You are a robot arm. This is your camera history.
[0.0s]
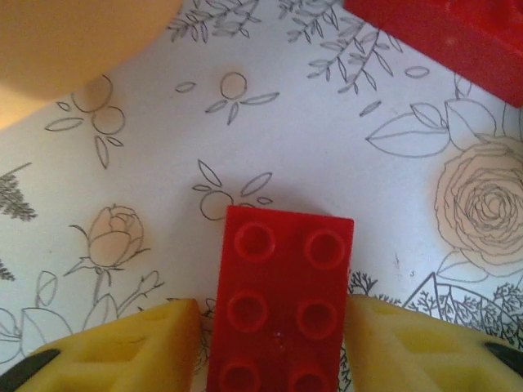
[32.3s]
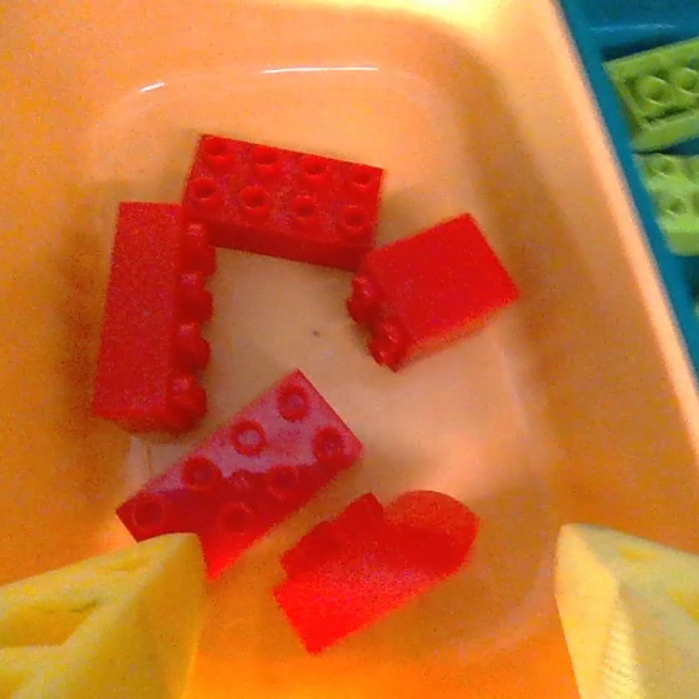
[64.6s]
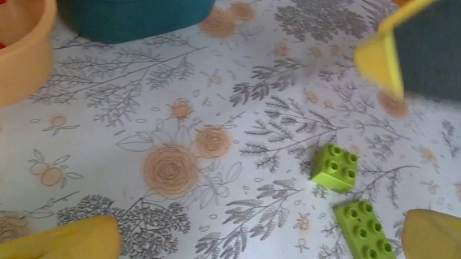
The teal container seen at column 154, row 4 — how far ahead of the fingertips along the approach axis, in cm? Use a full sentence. Ignoring sideways offset, the teal container seen at column 154, row 4 is ahead of the fingertips along the gripper's axis by 19.5 cm.
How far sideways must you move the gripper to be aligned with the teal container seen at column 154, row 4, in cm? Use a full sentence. The horizontal offset in the image from the tool tip to the teal container seen at column 154, row 4 is 8.2 cm to the left.
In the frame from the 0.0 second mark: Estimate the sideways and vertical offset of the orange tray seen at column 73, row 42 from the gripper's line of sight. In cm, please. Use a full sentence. To line the gripper up with the orange tray seen at column 73, row 42, it should move 4.4 cm to the left and 7.2 cm up.
